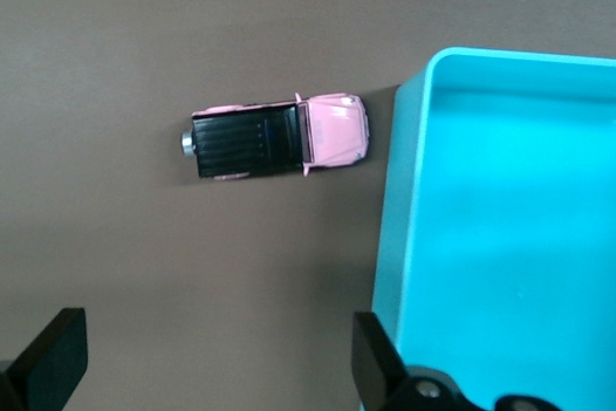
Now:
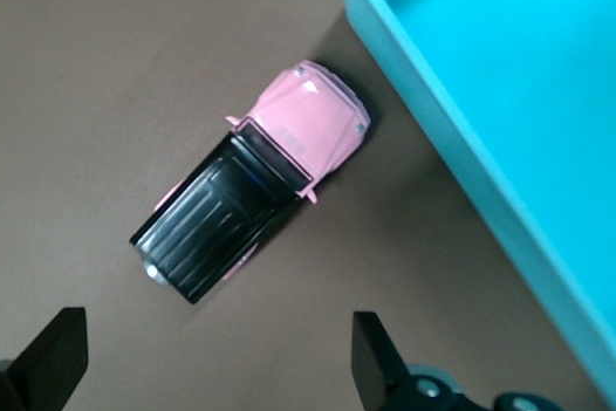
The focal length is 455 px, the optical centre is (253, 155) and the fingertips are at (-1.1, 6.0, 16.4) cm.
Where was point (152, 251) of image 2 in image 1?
[200, 132]
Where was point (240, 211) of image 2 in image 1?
[267, 147]
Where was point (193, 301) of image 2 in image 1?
[202, 175]
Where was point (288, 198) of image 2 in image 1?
[296, 161]
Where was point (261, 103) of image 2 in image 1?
[318, 100]
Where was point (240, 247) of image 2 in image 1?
[253, 166]
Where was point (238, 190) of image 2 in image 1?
[274, 136]
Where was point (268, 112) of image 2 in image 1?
[317, 108]
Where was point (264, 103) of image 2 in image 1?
[319, 101]
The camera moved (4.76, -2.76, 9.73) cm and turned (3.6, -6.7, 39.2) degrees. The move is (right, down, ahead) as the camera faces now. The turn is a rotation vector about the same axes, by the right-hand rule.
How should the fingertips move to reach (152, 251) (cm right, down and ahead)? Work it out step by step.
Same point in image 1: (200, 132)
Lens distortion: small
Corrected for the turn = (200, 132) rotated by (-3.6, 6.7, -39.2) degrees = (256, 179)
Parallax in x = 256 − 152 = 104 px
Pixels from centre = 256 − 253 = 3 px
Depth = (focal length × move right − pixels from centre × move ahead) ÷ parallax = (455 × 4.76 − 3 × 9.73) ÷ 104 = (2165.8 − 29.19) ÷ 104 = 2136.61 ÷ 104 = 20.5 cm
Right of the camera = (x − centre x) × depth ÷ focal length = (152 − 253) × 20.5 ÷ 455 = -4.6 cm
Down from the camera = (y − centre y) × depth ÷ focal length = (251 − 155) × 20.5 ÷ 455 = 4.3 cm
From the fingertips = (right, down, depth) − fingertips = (-4.6, 4.3, 20.5) − (-1.1, 6.0, 16.4) = (-3.5, -1.7, 4.1) cm
Would closing now pinch that exact spot? no
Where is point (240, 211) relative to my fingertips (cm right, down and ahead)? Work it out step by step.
Same point in image 1: (267, 147)
Lens distortion: small
Corrected for the turn = (267, 147) rotated by (-3.6, 6.7, -39.2) degrees = (318, 149)
Parallax in x = 318 − 240 = 78 px
Pixels from centre = 318 − 253 = 65 px
Depth = (focal length × move right − pixels from centre × move ahead) ÷ parallax = (455 × 4.76 − 65 × 9.73) ÷ 78 = (2165.8 − 632.45) ÷ 78 = 1533.35 ÷ 78 = 19.7 cm
Right of the camera = (x − centre x) × depth ÷ focal length = (240 − 253) × 19.7 ÷ 455 = -0.6 cm
Down from the camera = (y − centre y) × depth ÷ focal length = (211 − 155) × 19.7 ÷ 455 = 2.4 cm
From the fingertips = (right, down, depth) − fingertips = (-0.6, 2.4, 19.7) − (-1.1, 6.0, 16.4) = (0.5, -3.6, 3.3) cm
Would closing now pinch that exact spot? no
